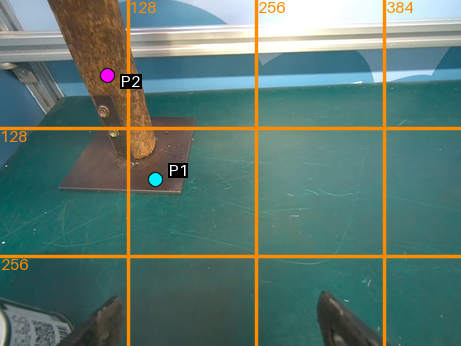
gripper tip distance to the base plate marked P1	0.16 m
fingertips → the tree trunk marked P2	0.20 m
